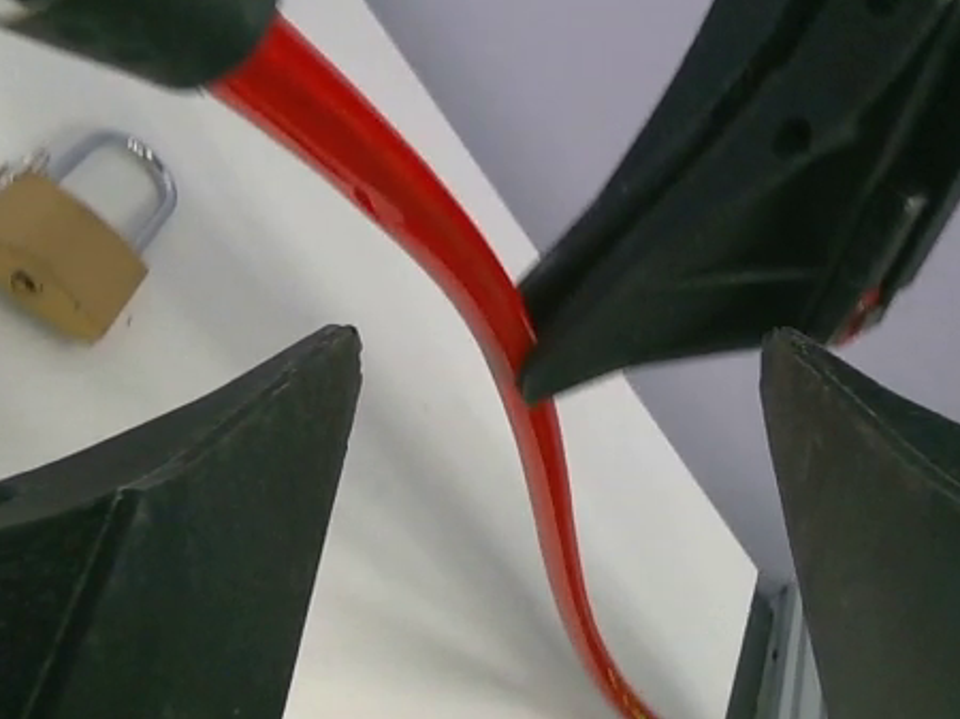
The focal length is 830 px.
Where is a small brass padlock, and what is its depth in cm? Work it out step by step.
Location: (39, 242)
Endpoints: (26, 171), (139, 284)
Span in the image = √((139 - 26)² + (284 - 171)²) = 160 px
Physical span ≈ 5.6 cm
Depth = focal length × physical span / span in the image = 830 × 5.6 / 160 = 29.1 cm
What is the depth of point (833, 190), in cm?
19.0
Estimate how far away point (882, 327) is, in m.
0.661
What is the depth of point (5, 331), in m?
0.272
